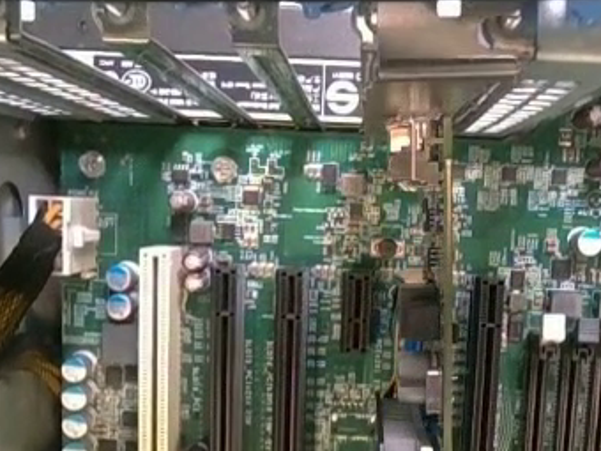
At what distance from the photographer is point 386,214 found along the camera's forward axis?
0.220 meters

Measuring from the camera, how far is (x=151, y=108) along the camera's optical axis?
195mm

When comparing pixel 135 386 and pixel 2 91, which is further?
pixel 135 386

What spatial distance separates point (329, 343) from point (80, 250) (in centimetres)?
8.1

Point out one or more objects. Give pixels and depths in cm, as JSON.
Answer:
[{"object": "green motherboard", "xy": [308, 214], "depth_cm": 22.2}]

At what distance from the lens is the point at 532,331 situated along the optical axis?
8.45 inches

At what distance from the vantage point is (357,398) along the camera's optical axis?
221 mm

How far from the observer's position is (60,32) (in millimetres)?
118

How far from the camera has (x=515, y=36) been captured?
108 mm

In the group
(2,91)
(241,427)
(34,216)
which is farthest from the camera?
(241,427)

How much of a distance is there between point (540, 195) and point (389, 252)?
50mm

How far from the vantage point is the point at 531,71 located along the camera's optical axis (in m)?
0.115

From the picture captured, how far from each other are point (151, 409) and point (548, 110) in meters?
0.144

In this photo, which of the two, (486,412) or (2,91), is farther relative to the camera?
(486,412)

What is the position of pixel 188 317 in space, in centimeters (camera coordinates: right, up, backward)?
(-3.5, -3.0, -22.3)

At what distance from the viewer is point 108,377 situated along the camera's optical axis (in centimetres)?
22.7

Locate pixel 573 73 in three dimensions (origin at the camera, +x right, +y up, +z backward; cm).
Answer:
(4.6, 2.5, -11.6)

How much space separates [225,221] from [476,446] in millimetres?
106
